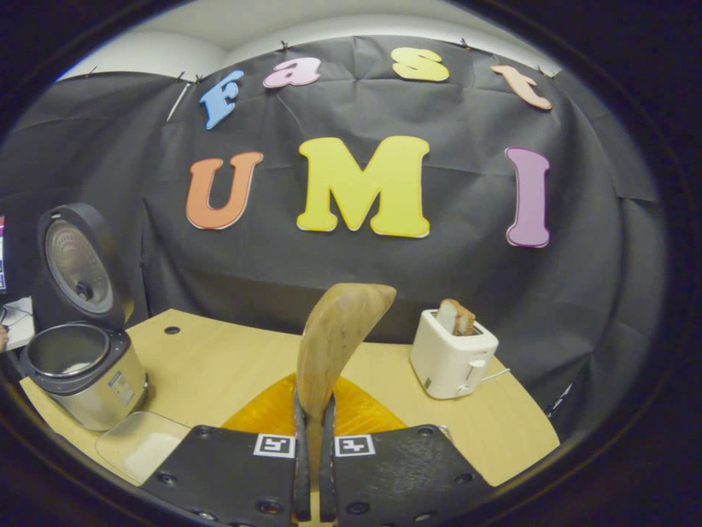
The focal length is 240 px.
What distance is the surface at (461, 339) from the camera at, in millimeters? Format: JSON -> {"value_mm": 407}
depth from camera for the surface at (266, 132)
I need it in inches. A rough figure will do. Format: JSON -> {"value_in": 25}
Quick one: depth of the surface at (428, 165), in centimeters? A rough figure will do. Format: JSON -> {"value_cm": 55}
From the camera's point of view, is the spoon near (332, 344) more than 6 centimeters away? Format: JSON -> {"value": true}
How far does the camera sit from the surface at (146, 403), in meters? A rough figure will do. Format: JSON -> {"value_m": 0.24}
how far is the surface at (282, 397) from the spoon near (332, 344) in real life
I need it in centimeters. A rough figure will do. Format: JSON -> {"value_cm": 5}
